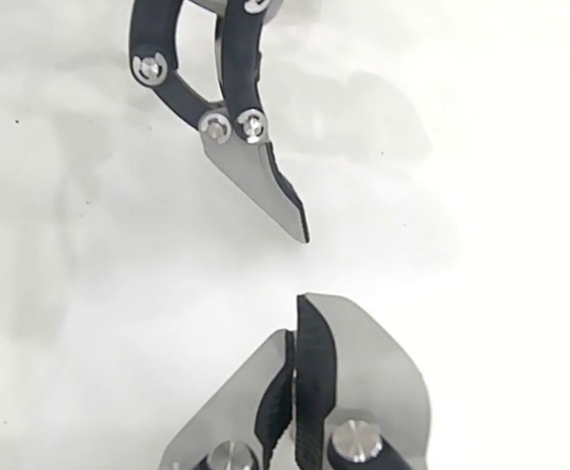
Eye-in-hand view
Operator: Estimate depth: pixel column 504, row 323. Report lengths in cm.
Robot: Somewhere near 20.1 cm.
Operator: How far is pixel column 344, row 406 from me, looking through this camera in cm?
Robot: Looks like 8.8 cm.
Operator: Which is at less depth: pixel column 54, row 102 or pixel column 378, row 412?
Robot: Pixel column 378, row 412 is the nearer one.
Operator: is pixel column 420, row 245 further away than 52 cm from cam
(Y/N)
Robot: N
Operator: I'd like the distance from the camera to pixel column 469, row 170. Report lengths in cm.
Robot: Estimated at 22.9 cm.
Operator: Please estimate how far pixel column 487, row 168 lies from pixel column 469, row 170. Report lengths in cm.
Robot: It's about 1.0 cm.
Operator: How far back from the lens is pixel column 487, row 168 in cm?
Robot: Approximately 23.2 cm.
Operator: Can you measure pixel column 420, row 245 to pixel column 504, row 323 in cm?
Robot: Close to 4.8 cm.
